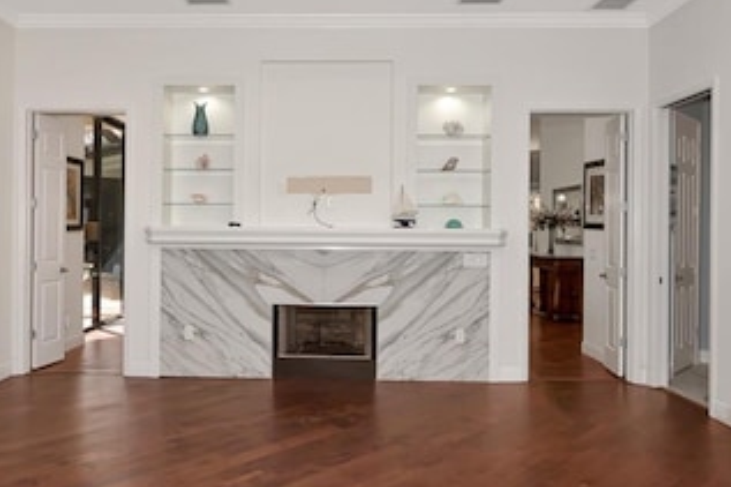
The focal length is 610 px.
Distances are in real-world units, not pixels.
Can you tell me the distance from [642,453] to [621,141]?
2869 mm

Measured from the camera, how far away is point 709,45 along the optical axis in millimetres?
4567

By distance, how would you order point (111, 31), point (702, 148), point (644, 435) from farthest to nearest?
point (702, 148), point (111, 31), point (644, 435)

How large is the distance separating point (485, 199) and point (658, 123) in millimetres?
1505

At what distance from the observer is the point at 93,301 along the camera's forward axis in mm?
7660

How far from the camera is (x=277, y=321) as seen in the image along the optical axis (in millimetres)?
5357

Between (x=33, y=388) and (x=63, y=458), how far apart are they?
1.67m

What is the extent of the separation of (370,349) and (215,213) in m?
1.88

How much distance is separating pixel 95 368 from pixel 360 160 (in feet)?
10.1

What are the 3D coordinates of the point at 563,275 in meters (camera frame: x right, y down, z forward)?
(2.74, 0.45, 8.82)

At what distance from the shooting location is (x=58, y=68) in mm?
5103

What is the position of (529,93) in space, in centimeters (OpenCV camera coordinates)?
(138, -130, 538)

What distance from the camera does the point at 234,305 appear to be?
522cm

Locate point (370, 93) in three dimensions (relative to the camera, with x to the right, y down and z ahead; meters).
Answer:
(0.01, -1.33, 5.39)

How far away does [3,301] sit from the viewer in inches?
193

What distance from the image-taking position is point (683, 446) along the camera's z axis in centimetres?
384

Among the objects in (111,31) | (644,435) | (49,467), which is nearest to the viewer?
(49,467)

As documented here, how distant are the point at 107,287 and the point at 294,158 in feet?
15.6

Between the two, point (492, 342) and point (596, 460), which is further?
point (492, 342)

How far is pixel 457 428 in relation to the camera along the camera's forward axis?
13.3ft

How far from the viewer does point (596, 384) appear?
5299 mm

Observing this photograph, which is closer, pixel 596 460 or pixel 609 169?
pixel 596 460

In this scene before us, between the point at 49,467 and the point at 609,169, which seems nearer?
the point at 49,467
